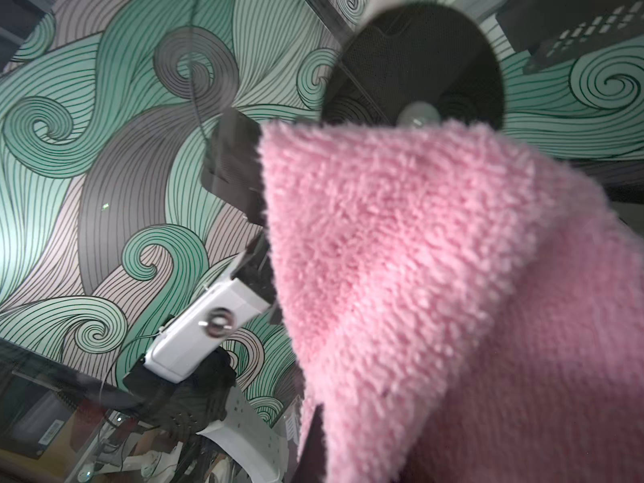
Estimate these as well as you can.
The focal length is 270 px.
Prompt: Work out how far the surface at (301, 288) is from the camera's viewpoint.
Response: About 5.9 centimetres.

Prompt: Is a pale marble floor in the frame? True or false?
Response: False.

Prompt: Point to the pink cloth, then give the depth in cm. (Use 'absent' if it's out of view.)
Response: (450, 292), 4.9 centimetres

